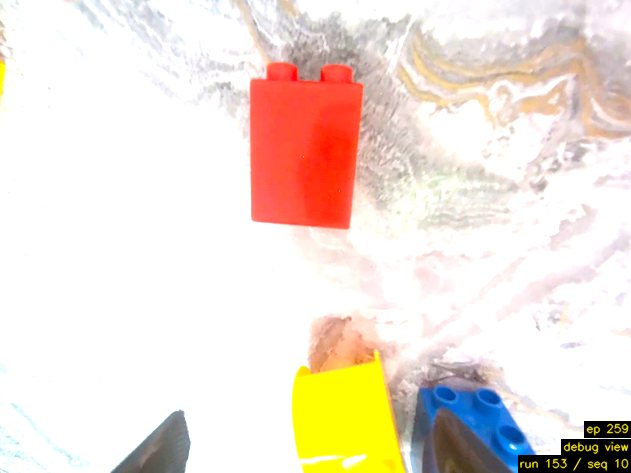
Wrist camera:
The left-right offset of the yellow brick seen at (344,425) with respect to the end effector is 0.012 m to the right.
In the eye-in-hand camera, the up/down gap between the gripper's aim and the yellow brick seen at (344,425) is 0.003 m up.
